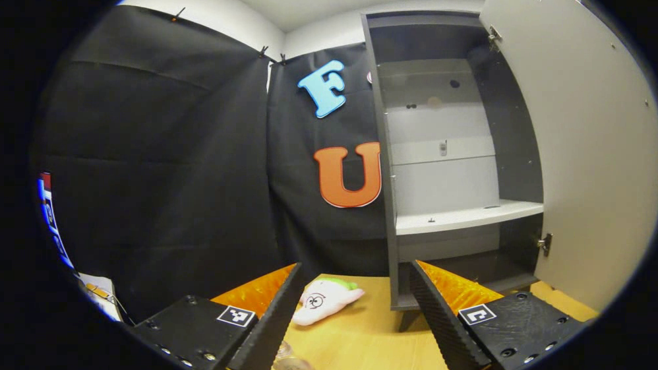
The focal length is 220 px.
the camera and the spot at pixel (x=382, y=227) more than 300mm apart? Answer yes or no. yes
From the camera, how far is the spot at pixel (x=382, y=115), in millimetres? 364mm
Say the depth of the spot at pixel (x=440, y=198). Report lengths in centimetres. 59cm
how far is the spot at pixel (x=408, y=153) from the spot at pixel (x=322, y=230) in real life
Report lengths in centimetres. 53cm
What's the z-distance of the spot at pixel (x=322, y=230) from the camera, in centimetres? 92cm
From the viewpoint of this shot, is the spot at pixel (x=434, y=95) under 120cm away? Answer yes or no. yes
